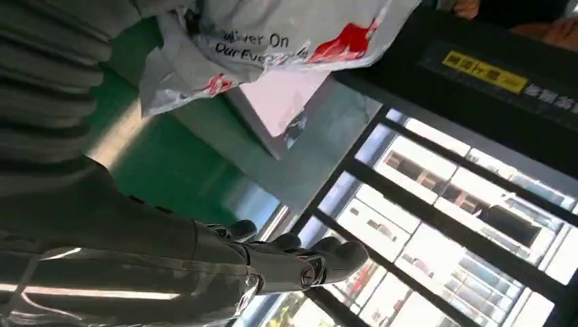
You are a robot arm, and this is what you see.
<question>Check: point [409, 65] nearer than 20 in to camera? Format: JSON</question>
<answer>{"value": true}</answer>
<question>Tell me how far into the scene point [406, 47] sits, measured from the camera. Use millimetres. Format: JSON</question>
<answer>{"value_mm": 374}</answer>
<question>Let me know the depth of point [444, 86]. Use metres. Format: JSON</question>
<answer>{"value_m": 0.35}</answer>
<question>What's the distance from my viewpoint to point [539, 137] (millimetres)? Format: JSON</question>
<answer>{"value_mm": 310}</answer>
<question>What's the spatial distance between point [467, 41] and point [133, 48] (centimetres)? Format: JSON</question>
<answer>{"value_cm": 37}</answer>
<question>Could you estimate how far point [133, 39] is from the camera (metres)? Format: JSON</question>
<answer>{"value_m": 0.21}</answer>
